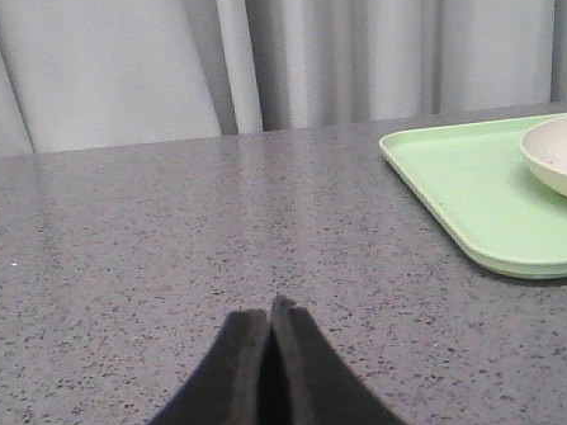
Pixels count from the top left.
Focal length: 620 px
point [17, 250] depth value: 409 mm.
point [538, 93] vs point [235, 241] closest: Point [235, 241].
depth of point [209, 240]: 398 mm.
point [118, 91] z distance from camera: 615 mm.
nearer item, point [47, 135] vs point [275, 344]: Point [275, 344].
